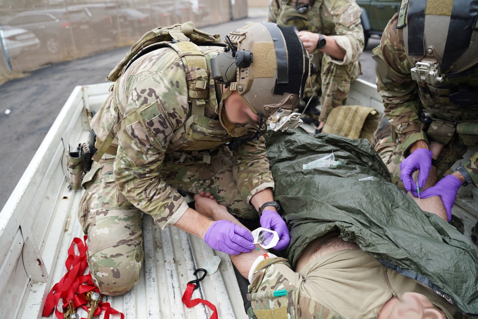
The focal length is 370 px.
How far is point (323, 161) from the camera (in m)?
2.336
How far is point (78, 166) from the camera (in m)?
2.580
